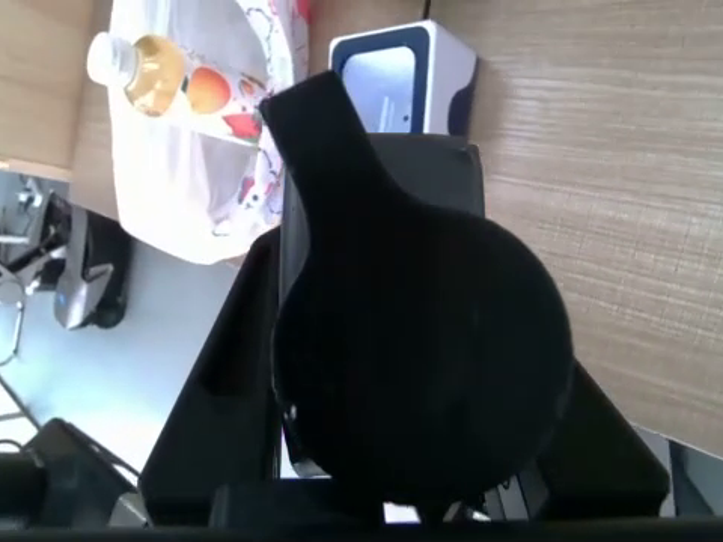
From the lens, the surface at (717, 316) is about 293 mm away.
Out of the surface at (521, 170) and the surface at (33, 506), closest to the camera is the surface at (521, 170).
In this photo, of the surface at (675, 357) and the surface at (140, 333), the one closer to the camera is the surface at (675, 357).
